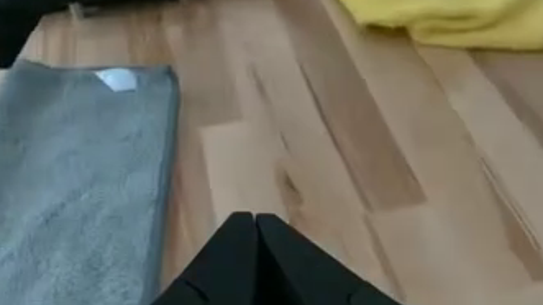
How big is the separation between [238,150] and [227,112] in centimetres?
4.1

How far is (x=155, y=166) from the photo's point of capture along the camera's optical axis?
36.6 centimetres

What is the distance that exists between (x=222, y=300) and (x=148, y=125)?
0.342 metres

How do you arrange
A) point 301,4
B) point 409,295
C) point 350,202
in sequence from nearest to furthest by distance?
1. point 409,295
2. point 350,202
3. point 301,4

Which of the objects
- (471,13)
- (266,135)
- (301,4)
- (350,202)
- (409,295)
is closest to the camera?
(409,295)

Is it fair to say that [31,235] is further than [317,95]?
No

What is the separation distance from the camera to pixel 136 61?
0.450 meters

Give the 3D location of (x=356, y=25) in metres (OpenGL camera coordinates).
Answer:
(0.072, 0.110, -0.471)

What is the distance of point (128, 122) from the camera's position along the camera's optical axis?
1.310ft

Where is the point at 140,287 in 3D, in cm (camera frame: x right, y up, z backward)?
(-7.7, -7.8, -30.2)

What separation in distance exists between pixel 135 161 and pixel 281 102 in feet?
0.390

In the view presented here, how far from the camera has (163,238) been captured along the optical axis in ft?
1.071

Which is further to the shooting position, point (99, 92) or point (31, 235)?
point (99, 92)

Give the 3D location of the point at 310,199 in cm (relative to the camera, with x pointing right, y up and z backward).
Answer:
(2.4, -3.0, -34.4)

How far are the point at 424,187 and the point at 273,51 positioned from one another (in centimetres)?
17.6

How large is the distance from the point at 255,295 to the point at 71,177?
321 millimetres

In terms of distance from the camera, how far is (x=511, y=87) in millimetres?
409

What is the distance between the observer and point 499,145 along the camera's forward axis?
1.218 feet

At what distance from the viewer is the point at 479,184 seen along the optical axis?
34.9cm

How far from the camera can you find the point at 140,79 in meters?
0.433

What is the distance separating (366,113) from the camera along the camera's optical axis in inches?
15.59

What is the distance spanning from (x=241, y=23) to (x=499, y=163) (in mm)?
246
